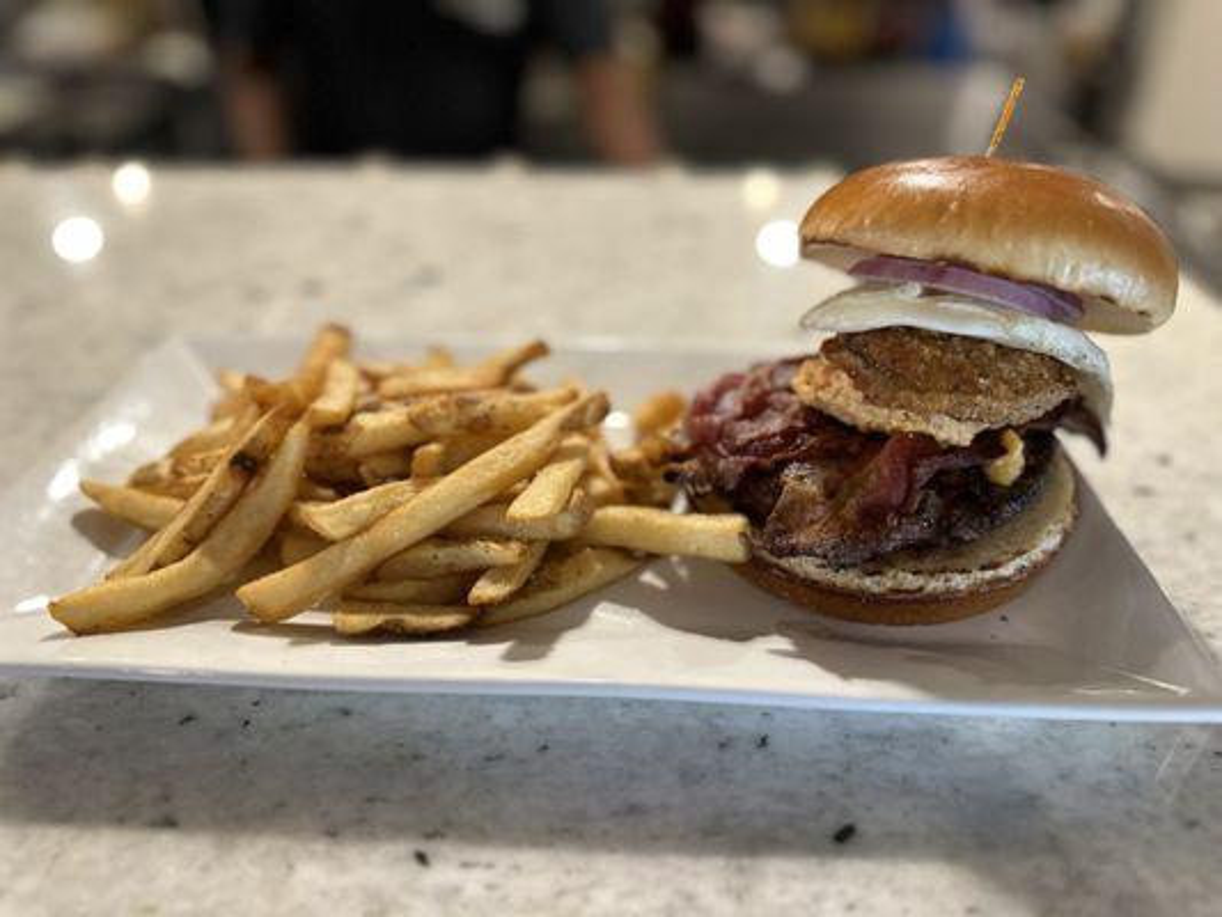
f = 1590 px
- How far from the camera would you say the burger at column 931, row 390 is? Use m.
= 0.486
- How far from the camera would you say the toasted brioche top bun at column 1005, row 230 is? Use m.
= 0.459
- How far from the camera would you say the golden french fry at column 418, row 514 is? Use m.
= 0.469
